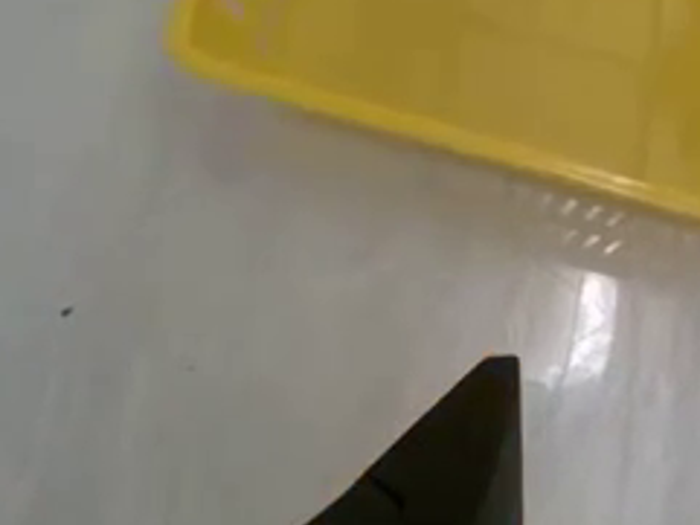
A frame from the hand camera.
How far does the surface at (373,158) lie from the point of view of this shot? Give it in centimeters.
24.6 centimeters.
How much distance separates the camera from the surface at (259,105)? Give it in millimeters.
247 millimeters.
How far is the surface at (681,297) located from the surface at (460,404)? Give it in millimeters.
174 millimeters.
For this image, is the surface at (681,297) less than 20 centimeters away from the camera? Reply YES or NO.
NO.
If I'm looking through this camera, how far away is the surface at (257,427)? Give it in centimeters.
23.7 centimeters.
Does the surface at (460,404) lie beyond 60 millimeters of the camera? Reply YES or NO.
YES.
